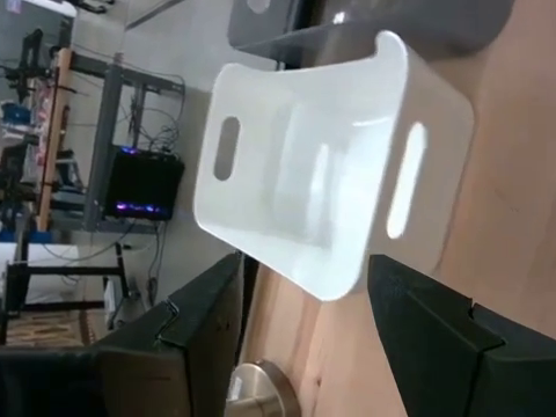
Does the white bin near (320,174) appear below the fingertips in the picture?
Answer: no
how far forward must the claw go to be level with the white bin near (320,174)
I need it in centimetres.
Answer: 21.6 cm
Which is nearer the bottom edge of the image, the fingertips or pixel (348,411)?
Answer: pixel (348,411)
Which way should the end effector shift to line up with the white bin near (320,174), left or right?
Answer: right
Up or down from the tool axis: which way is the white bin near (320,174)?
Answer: down
